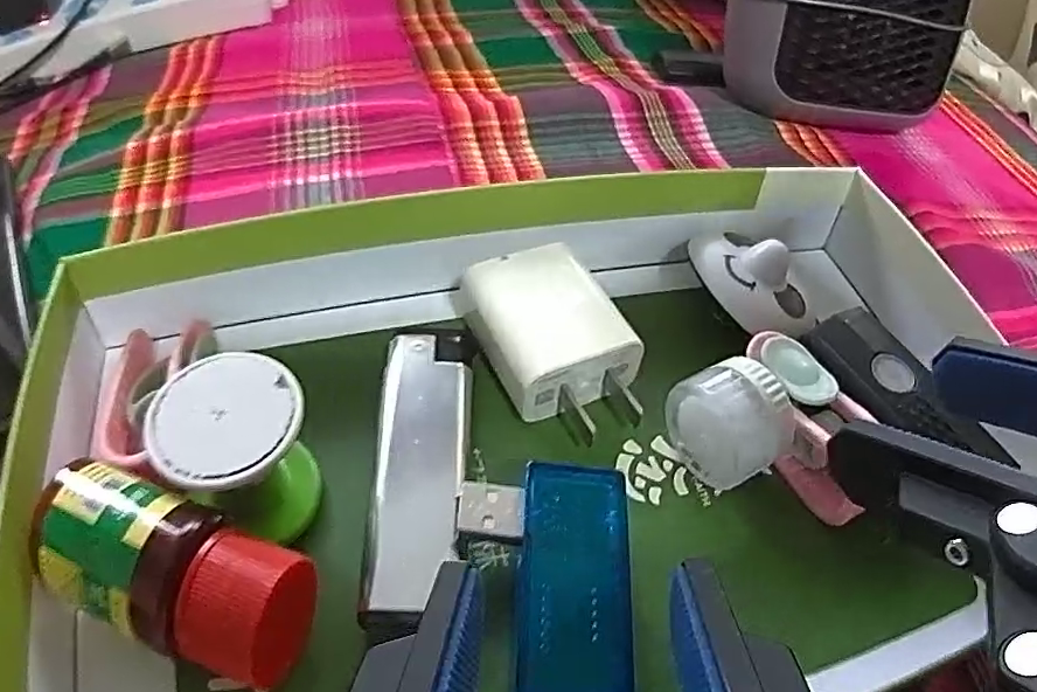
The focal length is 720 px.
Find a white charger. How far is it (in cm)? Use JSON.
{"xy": [548, 332], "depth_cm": 16.9}
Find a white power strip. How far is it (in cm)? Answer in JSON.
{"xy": [104, 22], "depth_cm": 28.7}
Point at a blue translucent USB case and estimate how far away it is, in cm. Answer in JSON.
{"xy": [573, 654], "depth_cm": 12.5}
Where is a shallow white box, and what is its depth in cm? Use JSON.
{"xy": [396, 221], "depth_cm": 17.9}
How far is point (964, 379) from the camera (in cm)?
14.5
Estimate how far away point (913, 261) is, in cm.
19.6
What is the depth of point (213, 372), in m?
0.14
